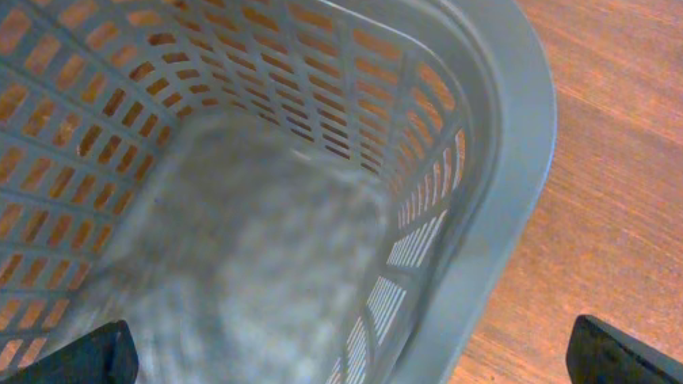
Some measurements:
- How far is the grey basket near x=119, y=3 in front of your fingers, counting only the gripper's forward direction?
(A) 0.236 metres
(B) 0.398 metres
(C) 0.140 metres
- A
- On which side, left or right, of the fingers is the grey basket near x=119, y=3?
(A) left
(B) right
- A
